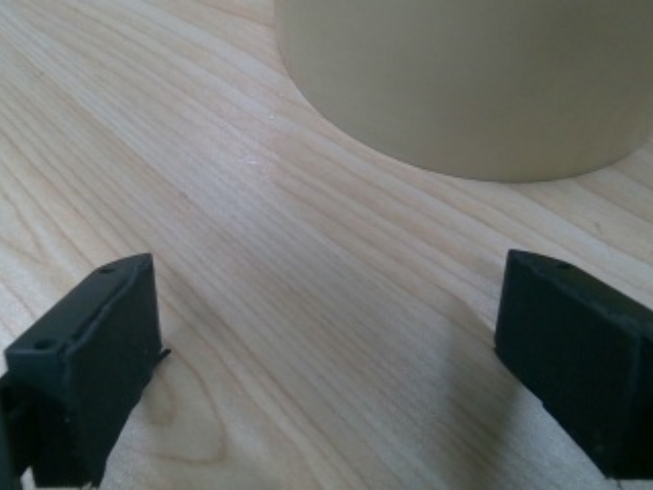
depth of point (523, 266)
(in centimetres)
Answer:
About 8 cm.
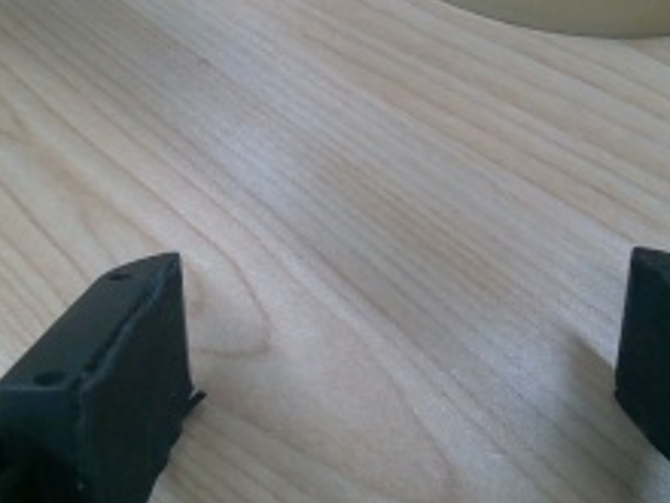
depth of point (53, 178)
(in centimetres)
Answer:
About 13 cm.
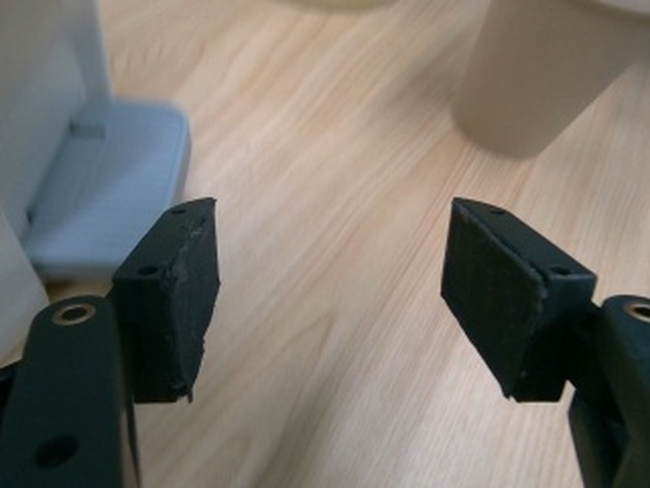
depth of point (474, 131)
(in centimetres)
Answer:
About 22 cm.
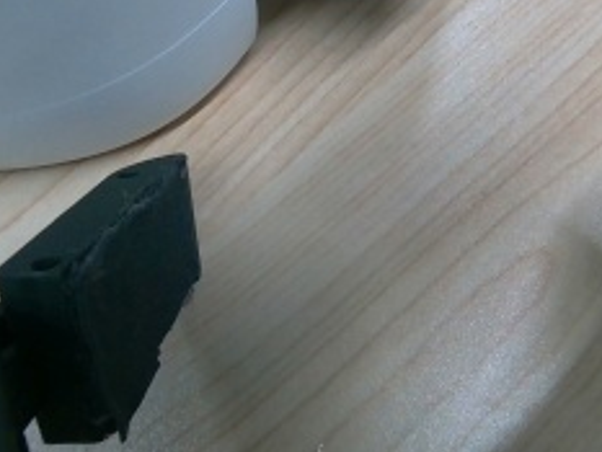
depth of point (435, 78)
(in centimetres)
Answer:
About 12 cm.
